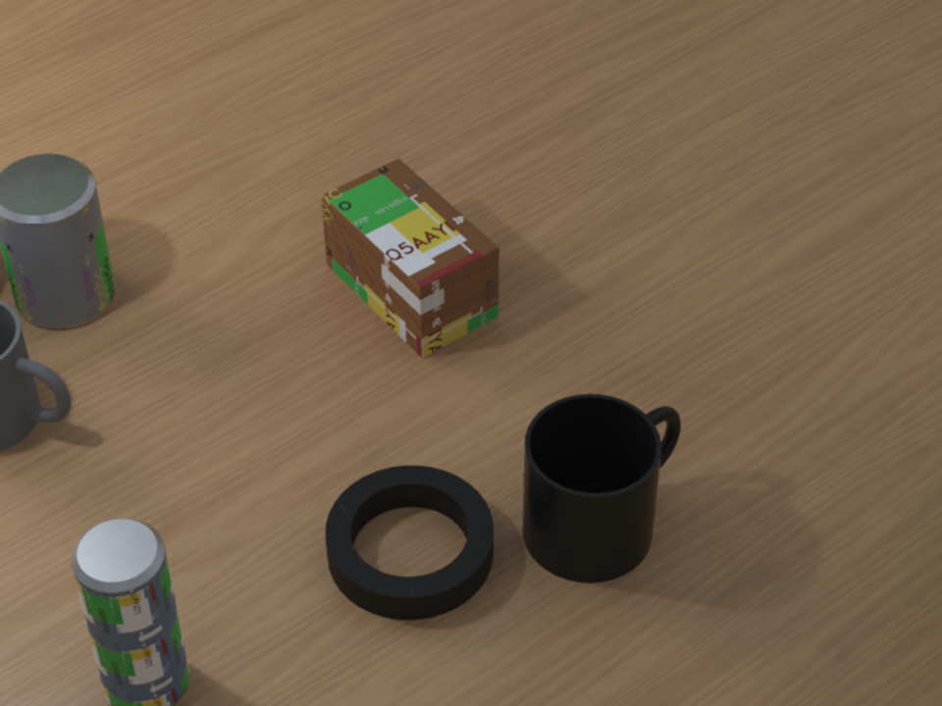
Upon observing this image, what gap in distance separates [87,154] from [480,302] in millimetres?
371

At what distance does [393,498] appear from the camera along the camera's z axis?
4.112 ft

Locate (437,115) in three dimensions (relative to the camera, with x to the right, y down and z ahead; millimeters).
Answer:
(-28, -195, 1549)

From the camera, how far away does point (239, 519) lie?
1256mm

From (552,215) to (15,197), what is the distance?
16.08 inches

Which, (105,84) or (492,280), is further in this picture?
(105,84)

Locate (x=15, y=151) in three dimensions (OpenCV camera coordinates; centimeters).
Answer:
(-36.6, -16.2, 151.9)

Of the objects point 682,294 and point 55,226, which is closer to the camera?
point 55,226

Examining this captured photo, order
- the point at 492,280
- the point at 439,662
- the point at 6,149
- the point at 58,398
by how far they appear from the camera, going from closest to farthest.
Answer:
the point at 439,662 → the point at 58,398 → the point at 492,280 → the point at 6,149

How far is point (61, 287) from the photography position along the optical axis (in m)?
1.347

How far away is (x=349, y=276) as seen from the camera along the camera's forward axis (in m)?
1.398

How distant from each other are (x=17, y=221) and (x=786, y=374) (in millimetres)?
549

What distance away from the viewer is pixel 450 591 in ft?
3.902

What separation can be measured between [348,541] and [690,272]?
367 millimetres

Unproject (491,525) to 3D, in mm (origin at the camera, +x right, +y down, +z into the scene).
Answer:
(13, 111, 1221)

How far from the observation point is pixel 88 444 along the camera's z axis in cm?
130.2

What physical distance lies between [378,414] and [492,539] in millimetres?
154

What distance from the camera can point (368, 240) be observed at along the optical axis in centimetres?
134.2

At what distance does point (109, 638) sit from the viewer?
1088 millimetres

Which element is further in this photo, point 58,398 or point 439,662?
point 58,398

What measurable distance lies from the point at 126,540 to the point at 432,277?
0.334 m

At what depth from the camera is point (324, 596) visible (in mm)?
1212

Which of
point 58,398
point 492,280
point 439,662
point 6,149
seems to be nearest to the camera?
point 439,662
